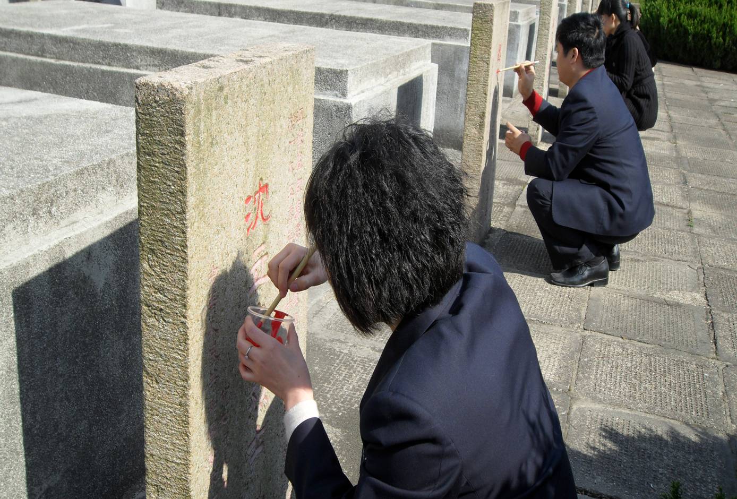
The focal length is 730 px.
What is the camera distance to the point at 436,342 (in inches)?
54.4

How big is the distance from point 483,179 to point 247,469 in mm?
3240

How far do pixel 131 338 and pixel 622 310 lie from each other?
2.91 meters

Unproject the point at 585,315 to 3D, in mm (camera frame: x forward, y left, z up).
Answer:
(4180, -1244, -378)

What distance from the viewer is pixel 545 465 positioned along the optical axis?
1512mm

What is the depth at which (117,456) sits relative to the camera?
8.13ft

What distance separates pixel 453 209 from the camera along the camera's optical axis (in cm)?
142

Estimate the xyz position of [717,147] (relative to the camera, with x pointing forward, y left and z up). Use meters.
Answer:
(8.00, -3.82, 1.11)

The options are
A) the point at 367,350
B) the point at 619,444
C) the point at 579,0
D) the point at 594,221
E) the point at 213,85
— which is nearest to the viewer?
the point at 213,85

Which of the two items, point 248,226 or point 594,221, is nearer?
point 248,226

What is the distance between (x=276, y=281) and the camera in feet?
5.59

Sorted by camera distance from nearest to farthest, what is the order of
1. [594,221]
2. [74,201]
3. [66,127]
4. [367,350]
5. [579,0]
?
[74,201] → [66,127] → [367,350] → [594,221] → [579,0]

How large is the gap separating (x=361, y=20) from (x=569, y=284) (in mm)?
3108

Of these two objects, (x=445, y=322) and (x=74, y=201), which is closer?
(x=445, y=322)

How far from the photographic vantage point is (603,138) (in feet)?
14.0

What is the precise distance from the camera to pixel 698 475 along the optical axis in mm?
2855

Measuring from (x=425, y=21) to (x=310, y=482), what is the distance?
580 centimetres

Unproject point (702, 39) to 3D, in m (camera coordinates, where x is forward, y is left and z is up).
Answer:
(14.03, -6.41, 4.04)

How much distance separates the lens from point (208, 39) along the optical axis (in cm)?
436

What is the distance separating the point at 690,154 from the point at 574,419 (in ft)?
17.7

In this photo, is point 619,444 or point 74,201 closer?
point 74,201

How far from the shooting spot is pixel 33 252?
1.93 m

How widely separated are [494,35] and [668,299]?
189 cm
